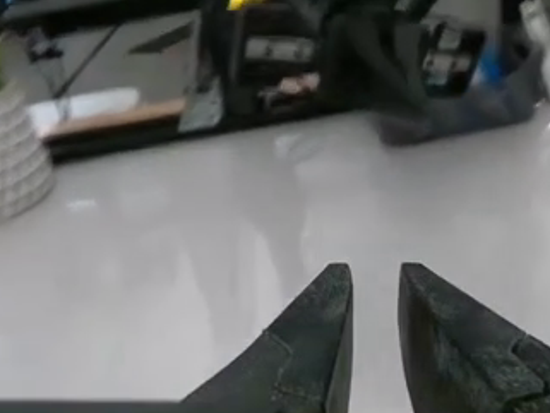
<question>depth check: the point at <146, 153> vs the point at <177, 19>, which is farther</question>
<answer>the point at <177, 19></answer>
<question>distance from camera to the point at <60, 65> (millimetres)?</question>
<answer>~1160 mm</answer>
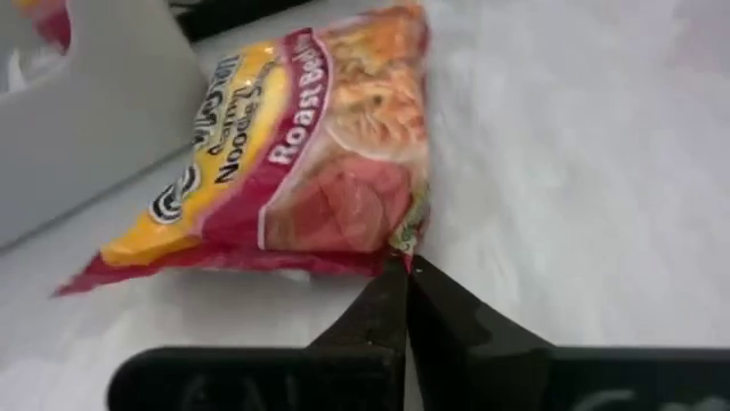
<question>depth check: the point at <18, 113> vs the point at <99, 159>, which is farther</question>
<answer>the point at <99, 159></answer>
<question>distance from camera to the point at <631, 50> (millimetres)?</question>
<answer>~127 mm</answer>
